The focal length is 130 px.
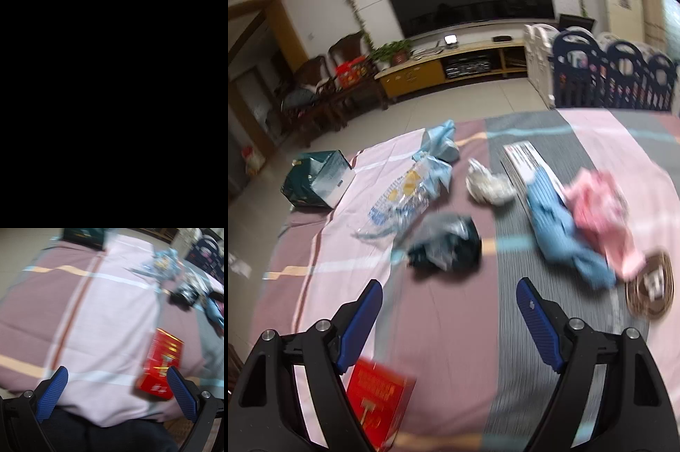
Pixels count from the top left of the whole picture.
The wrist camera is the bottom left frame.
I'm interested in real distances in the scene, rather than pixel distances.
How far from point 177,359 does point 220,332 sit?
23.0 cm

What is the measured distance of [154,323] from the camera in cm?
22.7

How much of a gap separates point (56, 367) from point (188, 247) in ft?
5.543

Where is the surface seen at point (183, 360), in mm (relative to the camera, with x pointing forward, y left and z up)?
(210, -130, -39)

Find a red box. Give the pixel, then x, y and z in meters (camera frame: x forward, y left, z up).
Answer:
(161, 363), at (0.175, -0.070, -0.034)

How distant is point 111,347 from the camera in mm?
192

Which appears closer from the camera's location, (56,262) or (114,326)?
(114,326)

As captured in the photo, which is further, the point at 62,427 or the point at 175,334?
the point at 175,334

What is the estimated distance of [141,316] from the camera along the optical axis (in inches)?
8.90

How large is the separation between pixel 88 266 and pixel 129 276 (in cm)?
9.5

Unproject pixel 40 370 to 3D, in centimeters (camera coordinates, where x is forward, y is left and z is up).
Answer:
(15.6, 9.7, -4.3)

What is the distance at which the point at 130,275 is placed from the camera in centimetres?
26.8

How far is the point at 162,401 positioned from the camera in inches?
6.56

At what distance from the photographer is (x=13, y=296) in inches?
7.26

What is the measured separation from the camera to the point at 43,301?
19.6 cm

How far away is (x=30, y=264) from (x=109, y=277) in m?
0.197

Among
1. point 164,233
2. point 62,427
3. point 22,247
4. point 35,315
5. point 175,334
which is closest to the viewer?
point 62,427

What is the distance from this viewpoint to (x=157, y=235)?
1.593 m
